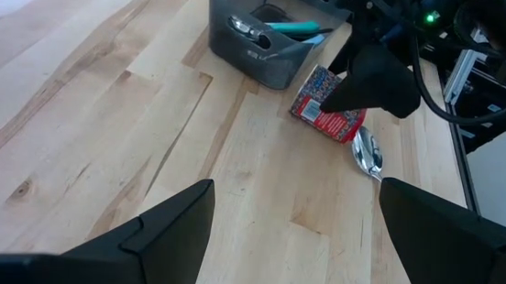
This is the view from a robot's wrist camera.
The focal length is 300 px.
How far do the fingertips need to slide left or right to match up with the red food packet? Give it in centimetres. Digits only. Use signs: + is right.
+6.7
Which direction, left or right, aligns the end effector with the spoon?
right
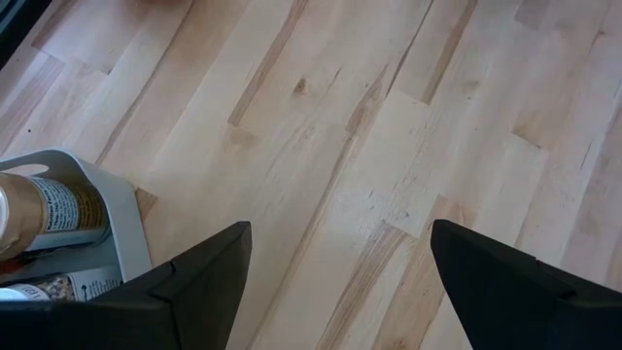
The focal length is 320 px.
How far do the fingertips need to slide left or right to match up with the seasoning jar at (52, 210)? Give it in centimetres. Digits only. Count right as positive.
-19.2
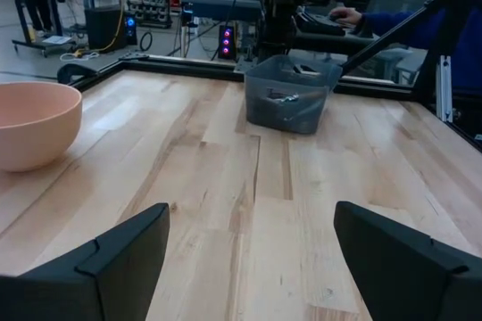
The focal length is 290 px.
How far do the fingertips need to slide left or right to match up with the grey bin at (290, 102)? Give it in centimetres. Digits only. Count right as positive.
+8.9
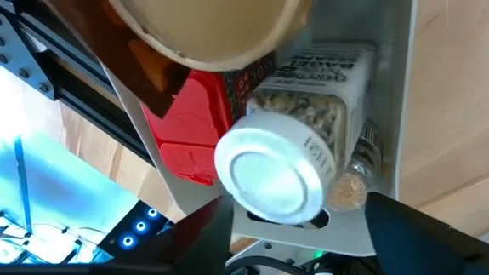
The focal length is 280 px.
How far do the fingertips need to slide left or right to match up with the seasoning jar at (321, 110)? Give it in centimetres. Digits only. Count right as positive.
+0.7
